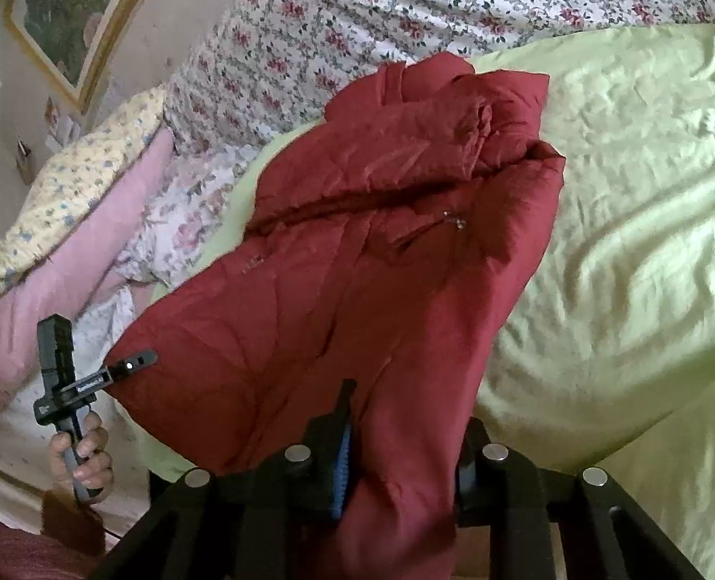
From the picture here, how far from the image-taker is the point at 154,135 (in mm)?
764

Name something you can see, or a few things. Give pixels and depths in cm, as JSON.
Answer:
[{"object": "red jacket", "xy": [363, 276], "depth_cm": 32.4}]

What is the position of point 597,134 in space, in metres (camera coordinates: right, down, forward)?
(0.251, -0.173, 0.264)

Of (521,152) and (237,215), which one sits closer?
(521,152)

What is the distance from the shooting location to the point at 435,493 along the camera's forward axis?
7.4 cm

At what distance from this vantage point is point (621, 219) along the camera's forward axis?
0.656ft

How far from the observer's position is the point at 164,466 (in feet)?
1.194

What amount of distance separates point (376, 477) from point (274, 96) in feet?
2.599

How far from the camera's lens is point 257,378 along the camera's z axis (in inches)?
12.38

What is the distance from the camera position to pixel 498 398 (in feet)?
0.640

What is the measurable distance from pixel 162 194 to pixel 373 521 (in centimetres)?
92.9

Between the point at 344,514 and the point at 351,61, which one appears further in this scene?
the point at 351,61

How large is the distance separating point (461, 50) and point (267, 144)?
1.685 feet

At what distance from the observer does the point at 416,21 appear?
0.451 m

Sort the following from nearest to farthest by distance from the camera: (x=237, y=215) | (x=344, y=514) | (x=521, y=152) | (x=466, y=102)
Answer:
(x=344, y=514) → (x=521, y=152) → (x=466, y=102) → (x=237, y=215)

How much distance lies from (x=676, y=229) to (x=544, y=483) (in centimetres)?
23.0

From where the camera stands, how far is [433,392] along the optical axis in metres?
0.101

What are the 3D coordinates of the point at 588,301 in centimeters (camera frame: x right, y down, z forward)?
(15.3, 0.7, 18.6)
